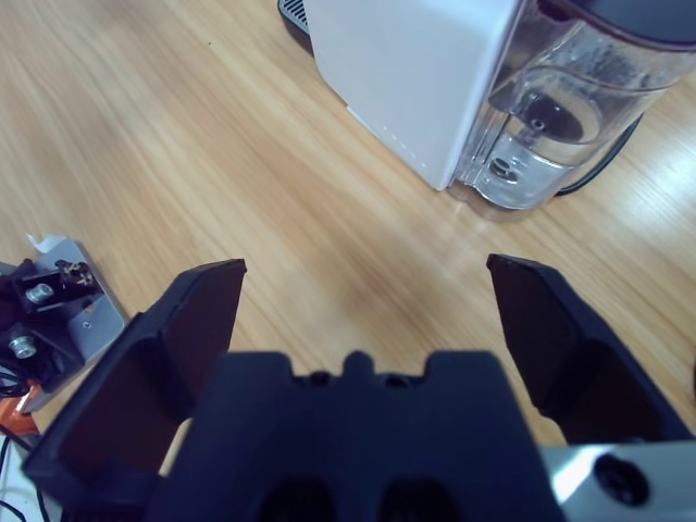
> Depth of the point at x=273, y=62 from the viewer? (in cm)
Around 32.8 centimetres.
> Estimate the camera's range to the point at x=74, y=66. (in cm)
It's roughly 34.7 centimetres from the lens.
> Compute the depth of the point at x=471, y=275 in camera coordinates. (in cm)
26.1 centimetres, roughly.
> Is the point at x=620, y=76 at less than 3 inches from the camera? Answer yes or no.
no
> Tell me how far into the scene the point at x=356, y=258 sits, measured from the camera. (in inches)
I'd estimate 10.6 inches.
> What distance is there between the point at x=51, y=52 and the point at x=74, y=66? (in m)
Estimated: 0.050 metres.
